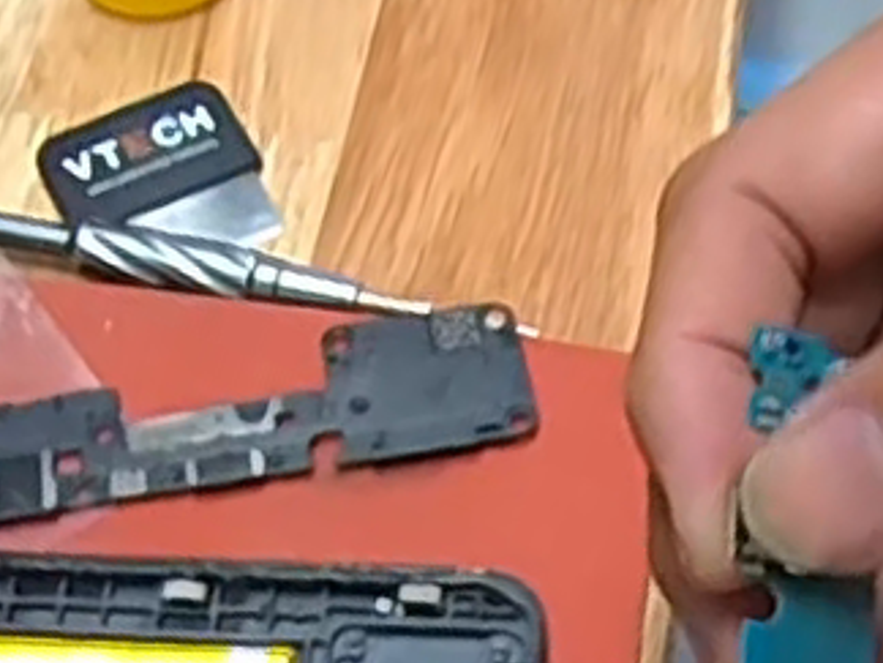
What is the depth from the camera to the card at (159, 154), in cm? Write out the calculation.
Edge pixels: (37, 165), (262, 165)
True size parallel to the image plane ~ 4.4 cm
Size in pixels = 262 - 37 = 225 px
Focal length ~ 1640 px
Distance = focal length * true size / size in pixels = 1640 * 4.4 / 225 = 32.1 cm
